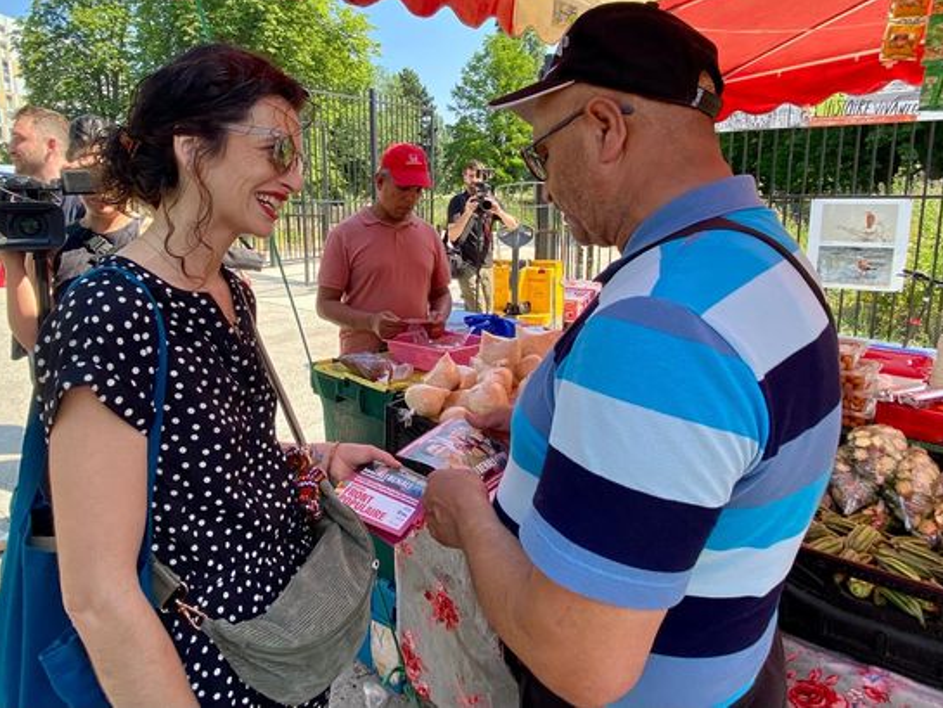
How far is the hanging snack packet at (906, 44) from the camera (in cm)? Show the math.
Opposite edges: (904, 20), (904, 62)
Actual size ≈ 17.6 cm
Size in pixels = 62 − 20 = 42 px
Focal length ≈ 630 px
Depth = focal length × actual size / size in pixels = 630 × 17.6 / 42 = 264.0 cm
